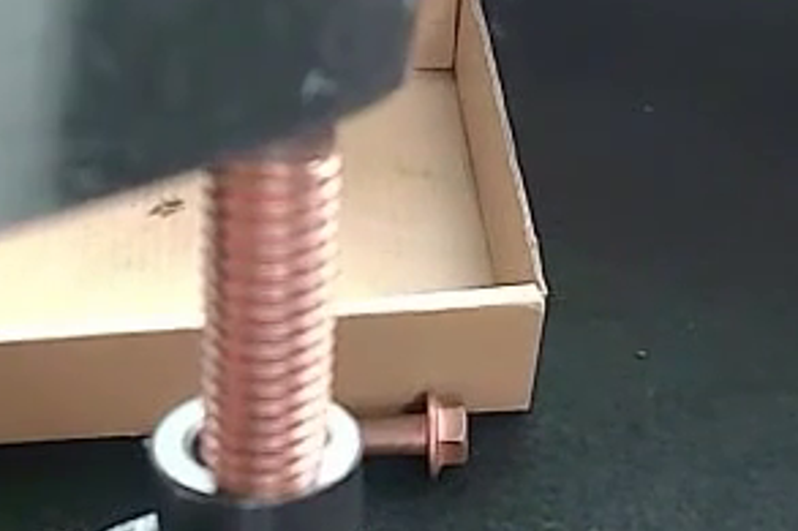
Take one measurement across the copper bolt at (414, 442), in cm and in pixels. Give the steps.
Real size ≈ 2.3 cm
Opposite edges: (383, 454), (467, 422)
Size in pixels = sqrt((467 - 383)^2 + (454 - 422)^2) = 90 px
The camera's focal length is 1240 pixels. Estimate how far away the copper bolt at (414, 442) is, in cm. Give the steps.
Distance from the camera = focal length * real size / size in pixels = 1240 * 2.3 / 90 = 31.7 cm
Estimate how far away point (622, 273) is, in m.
0.35
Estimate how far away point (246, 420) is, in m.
0.10
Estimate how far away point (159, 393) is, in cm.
29.7
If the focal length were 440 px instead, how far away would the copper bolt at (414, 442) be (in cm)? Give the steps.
Distance from the camera = focal length * real size / size in pixels = 440 * 2.3 / 90 = 11.2 cm
